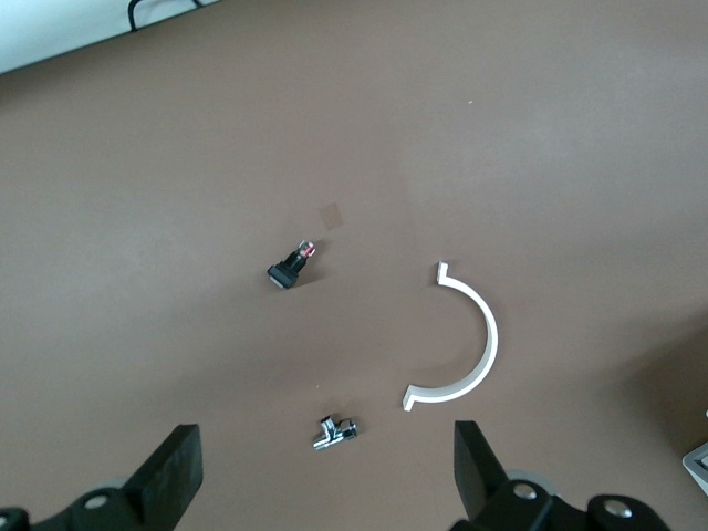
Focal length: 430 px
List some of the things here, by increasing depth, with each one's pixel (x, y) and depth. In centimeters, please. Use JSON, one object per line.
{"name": "white curved plastic handle", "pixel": [447, 393], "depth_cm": 54.1}
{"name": "silver metal connector", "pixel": [333, 433], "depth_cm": 55.7}

